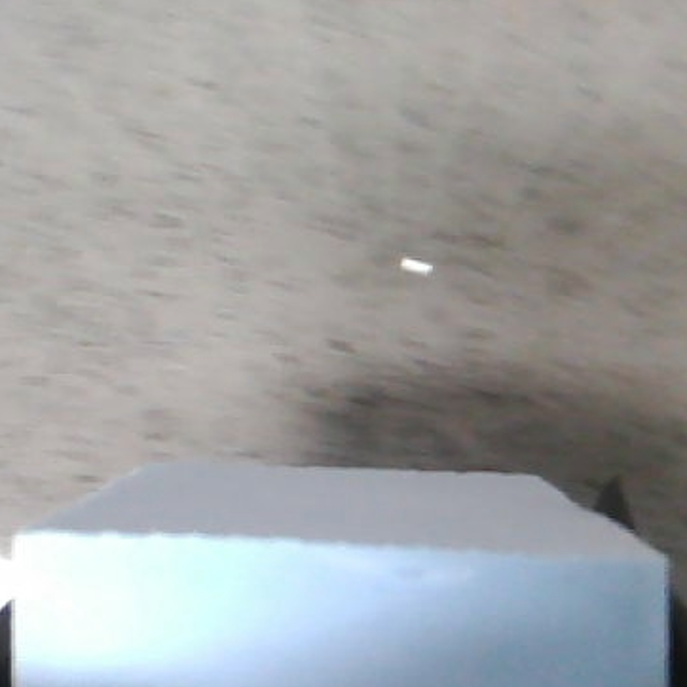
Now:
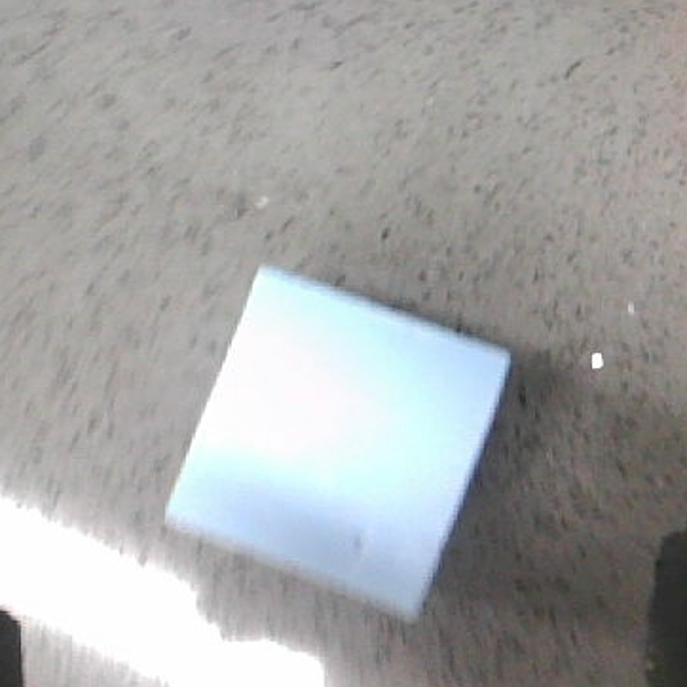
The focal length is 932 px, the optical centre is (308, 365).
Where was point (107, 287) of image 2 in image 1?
out of view
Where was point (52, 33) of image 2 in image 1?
out of view
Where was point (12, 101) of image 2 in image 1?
out of view
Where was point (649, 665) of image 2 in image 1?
on the gripper
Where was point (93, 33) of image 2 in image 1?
out of view
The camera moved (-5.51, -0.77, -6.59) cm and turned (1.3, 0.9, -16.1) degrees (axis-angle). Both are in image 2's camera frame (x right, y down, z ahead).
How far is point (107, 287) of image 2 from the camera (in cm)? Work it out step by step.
In image 1: out of view, so can't triangulate
Depth: about 26.6 cm
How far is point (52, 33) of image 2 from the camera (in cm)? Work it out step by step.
In image 1: out of view, so can't triangulate
Depth: about 27.6 cm
